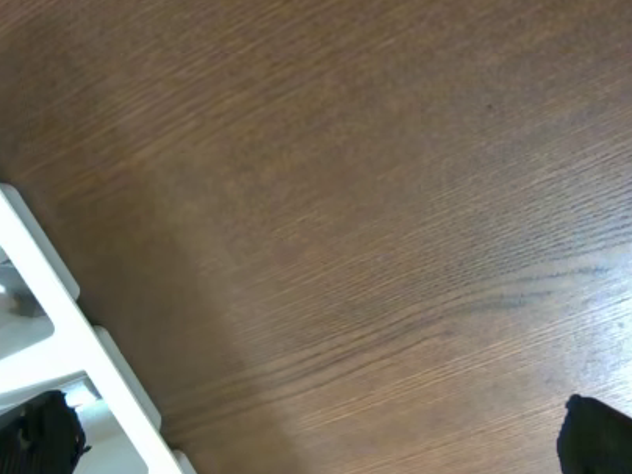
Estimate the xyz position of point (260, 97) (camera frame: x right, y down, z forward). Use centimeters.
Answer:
(-3.2, -7.9, 28.9)

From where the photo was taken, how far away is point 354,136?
0.943 feet

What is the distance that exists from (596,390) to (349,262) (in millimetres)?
170

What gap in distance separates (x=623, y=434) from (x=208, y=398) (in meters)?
0.31

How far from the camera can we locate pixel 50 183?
1.061 ft

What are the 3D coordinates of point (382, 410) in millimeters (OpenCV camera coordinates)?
(44, 114, 334)

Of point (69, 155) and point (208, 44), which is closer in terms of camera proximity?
point (208, 44)

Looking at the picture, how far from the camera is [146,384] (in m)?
0.36

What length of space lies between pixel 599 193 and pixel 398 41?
0.453 feet

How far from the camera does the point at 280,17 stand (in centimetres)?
27.5

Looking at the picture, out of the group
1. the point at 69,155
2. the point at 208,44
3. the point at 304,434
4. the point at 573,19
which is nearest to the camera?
the point at 573,19

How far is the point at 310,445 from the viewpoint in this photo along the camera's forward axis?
0.35m

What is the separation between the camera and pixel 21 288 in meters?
0.34

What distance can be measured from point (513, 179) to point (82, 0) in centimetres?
26.6

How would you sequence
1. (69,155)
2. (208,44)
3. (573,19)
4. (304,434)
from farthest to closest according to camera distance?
(304,434) > (69,155) > (208,44) > (573,19)

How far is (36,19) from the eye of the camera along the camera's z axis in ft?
0.97

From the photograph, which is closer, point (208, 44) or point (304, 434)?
point (208, 44)

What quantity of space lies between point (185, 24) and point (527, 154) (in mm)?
204

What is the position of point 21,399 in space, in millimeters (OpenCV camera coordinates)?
(-213, 118, 365)

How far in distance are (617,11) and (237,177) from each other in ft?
0.72

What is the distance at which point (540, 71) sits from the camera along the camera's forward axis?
0.866 ft

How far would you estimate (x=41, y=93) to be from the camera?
30.8 centimetres

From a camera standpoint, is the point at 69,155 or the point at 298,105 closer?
the point at 298,105
